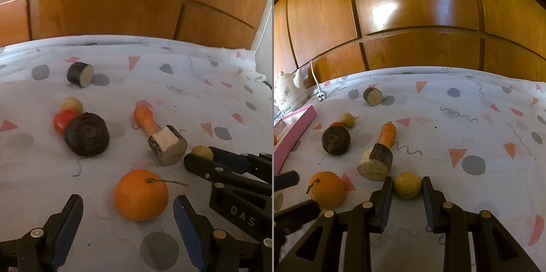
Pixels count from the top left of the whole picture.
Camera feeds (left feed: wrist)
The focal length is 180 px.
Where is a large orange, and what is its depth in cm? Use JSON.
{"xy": [142, 194], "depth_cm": 12.0}
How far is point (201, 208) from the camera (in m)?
0.147
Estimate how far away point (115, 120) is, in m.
0.212
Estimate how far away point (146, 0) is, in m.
0.332
